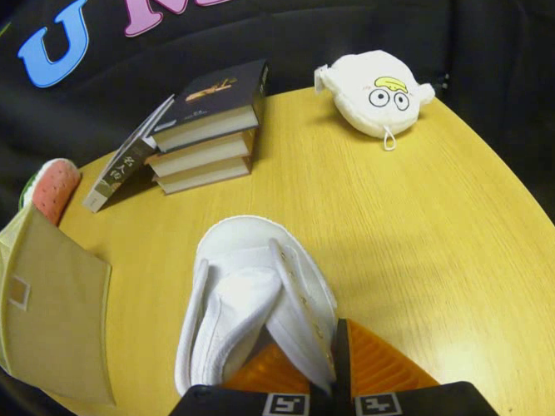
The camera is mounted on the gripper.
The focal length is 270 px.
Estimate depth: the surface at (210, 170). 41.5 cm.
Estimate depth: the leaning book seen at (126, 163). 40.5 cm.
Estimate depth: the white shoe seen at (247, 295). 12.5 cm.
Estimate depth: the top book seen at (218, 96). 38.9 cm.
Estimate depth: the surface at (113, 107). 64.7 cm.
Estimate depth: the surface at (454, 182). 29.6 cm.
